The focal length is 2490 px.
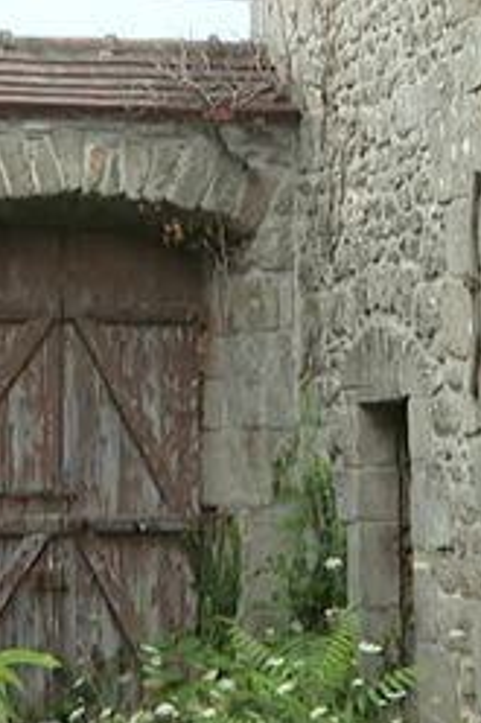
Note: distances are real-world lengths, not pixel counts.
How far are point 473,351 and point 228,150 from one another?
2550mm

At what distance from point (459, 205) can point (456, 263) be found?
0.75 feet

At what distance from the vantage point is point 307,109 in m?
11.9

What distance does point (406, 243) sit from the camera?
10558 millimetres

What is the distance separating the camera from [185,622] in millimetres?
12208

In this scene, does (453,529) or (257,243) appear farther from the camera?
(257,243)

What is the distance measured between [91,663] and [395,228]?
2.80 m

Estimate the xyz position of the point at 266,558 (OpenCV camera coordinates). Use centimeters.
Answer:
(12, 93, 1200)

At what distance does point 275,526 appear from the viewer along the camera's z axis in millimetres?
11997

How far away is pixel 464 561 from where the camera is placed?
32.4 ft

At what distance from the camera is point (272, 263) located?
1208 cm

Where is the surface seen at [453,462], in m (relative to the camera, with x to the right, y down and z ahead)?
(0.84, 0.40, 10.02)

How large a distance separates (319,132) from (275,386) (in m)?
1.29

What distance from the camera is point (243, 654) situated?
1068 centimetres

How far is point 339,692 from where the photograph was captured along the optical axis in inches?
413

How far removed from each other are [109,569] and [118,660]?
0.43 m

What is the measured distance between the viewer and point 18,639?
12040 mm

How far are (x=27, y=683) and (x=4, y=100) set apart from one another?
8.97 ft

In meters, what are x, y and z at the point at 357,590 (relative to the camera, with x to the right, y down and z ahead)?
(0.51, 1.00, 11.03)

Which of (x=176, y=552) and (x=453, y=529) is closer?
(x=453, y=529)
